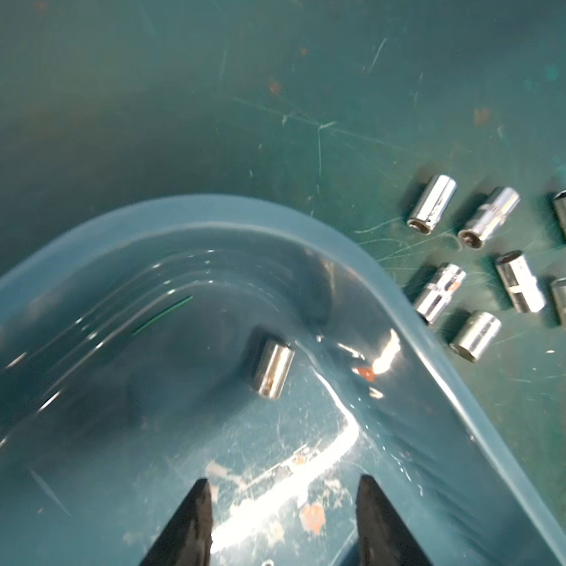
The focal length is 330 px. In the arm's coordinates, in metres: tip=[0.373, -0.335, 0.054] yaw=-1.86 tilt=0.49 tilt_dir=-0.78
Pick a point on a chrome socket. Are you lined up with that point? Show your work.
Chrome socket: pixel (272, 367)
Going straight down, the gripper lands at: (264, 413)
Offset right in the image ~ 0.002 m
Offset up in the image ~ 0.017 m
Image right, in the arm's axes = (cos(yaw), sin(yaw)) = (cos(-1.86), sin(-1.86)) = (-0.285, -0.958)
Image up, in the arm's axes = (-sin(yaw), cos(yaw)) = (0.958, -0.285)
Move = offset right * image right + offset up * image up = 0.002 * (-0.285, -0.958) + 0.017 * (0.958, -0.285) = (0.016, -0.007) m
Target = tip + move = (0.373, -0.335) + (0.016, -0.007) = (0.389, -0.342) m
Distance to move = sqrt(0.016**2 + (-0.007)**2) = 0.017 m
Lined up (within 0.02 m)? 0.017 < 0.02, so yes
